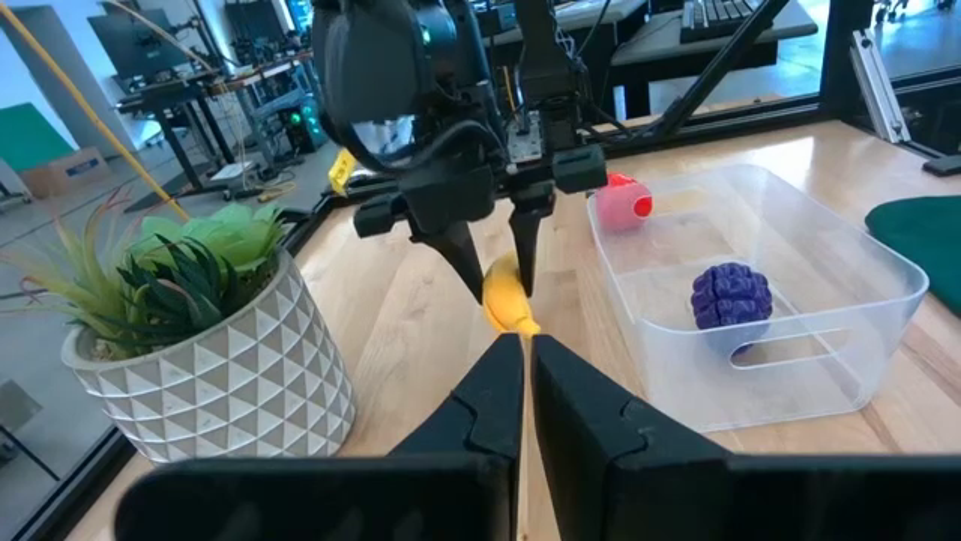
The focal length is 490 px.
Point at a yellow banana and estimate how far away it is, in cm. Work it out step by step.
Pixel: (505, 298)
Edge pixels: (483, 307), (525, 293)
Span in pixels = sqrt((525 - 483)^2 + (307 - 293)^2) = 44 px
Actual span: about 3.2 cm
Depth = focal length * actual span / span in pixels = 490 * 3.2 / 44 = 35.6 cm
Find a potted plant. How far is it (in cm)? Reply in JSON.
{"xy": [201, 350], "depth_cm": 24.5}
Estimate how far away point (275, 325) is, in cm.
27.2
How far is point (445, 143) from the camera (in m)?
0.280
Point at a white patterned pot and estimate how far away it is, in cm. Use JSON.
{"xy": [242, 392], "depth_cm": 26.4}
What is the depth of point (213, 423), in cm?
26.2
